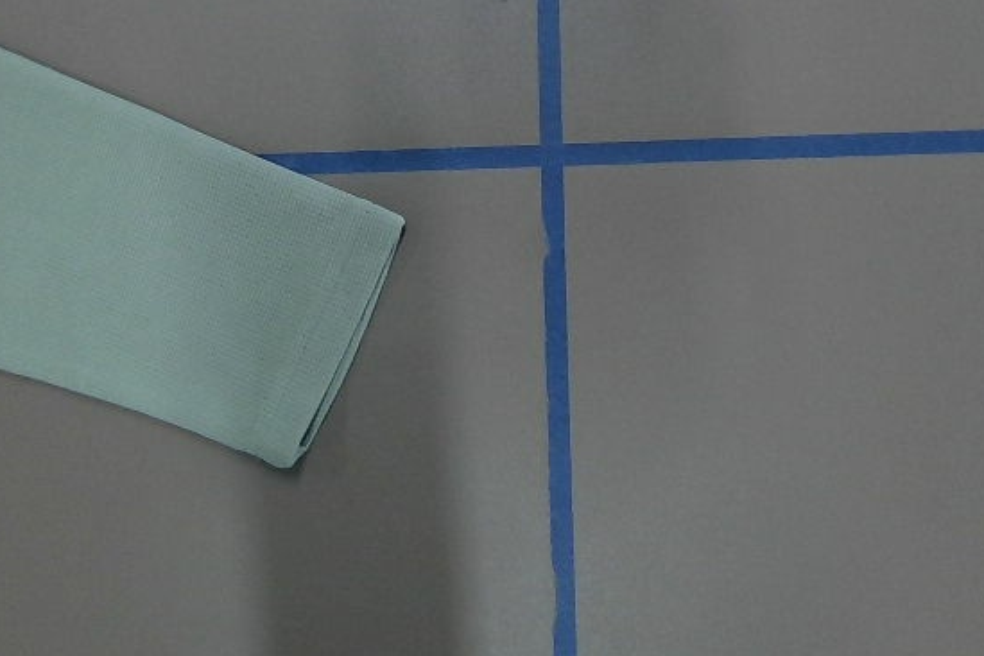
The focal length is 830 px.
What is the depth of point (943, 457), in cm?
36.0
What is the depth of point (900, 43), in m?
0.37
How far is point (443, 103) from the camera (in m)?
0.38
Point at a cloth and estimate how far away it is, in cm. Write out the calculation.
Pixel: (117, 257)
Opposite edges: (55, 385), (164, 119)
Apparent size = sqrt((164 - 55)^2 + (385 - 119)^2) = 287 px
Real size ≈ 13.0 cm
Depth = focal length * real size / apparent size = 830 * 13.0 / 287 = 37.6 cm
